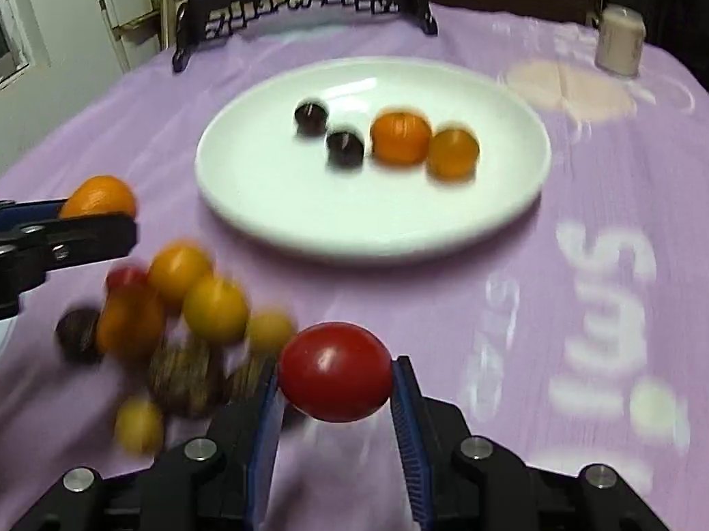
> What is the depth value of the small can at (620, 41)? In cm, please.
The small can at (620, 41) sits about 39.3 cm away.
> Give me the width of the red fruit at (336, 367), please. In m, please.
0.030 m, roughly.
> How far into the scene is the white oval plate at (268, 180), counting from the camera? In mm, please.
The camera is 299 mm from the white oval plate at (268, 180).
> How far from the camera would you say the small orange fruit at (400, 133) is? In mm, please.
Maybe 277 mm.
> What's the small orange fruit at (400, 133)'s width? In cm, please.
It measures about 4.2 cm.
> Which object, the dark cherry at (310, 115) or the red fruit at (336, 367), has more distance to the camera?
That would be the dark cherry.
